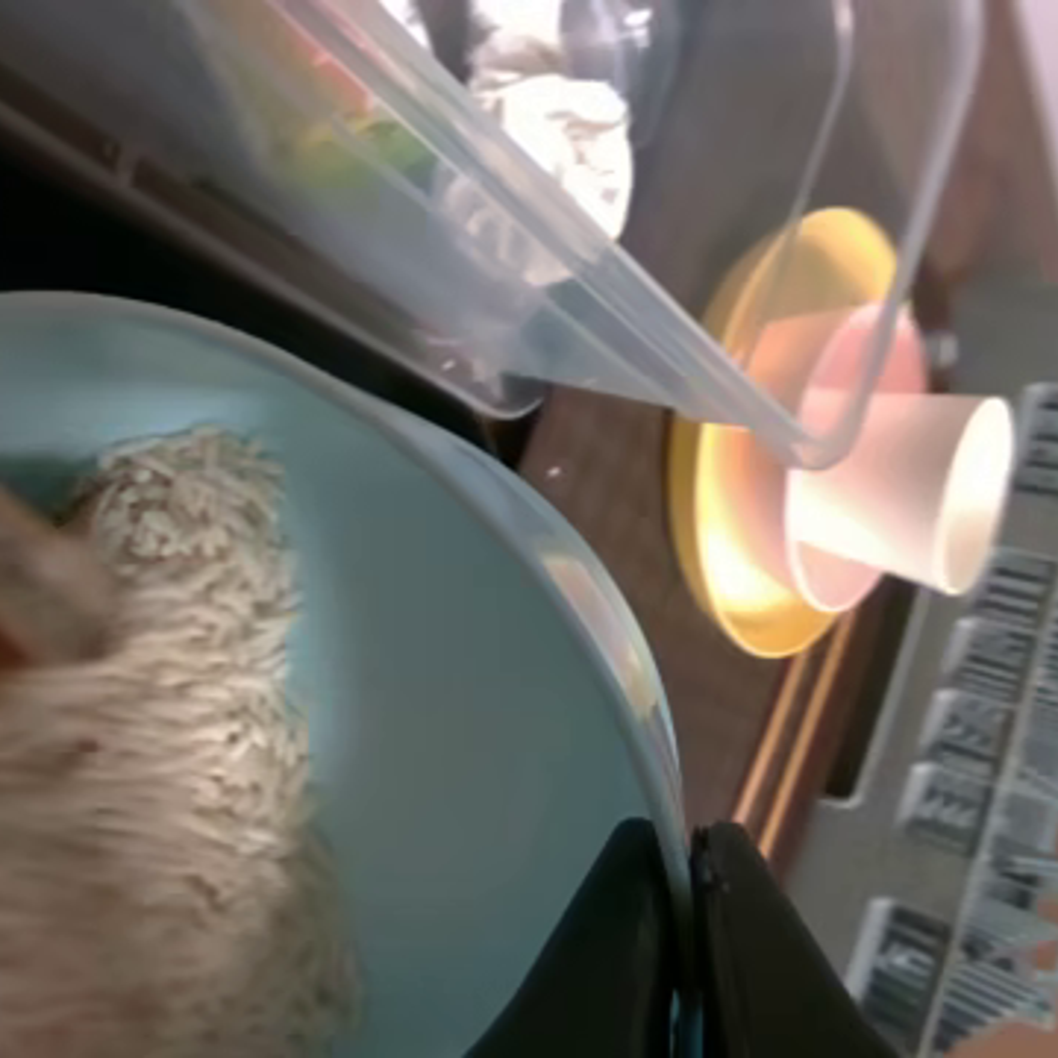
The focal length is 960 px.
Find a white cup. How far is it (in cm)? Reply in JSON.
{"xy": [900, 509], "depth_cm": 33.8}
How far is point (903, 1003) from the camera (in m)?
0.46
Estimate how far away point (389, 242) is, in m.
0.19
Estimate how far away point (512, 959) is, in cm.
12.0
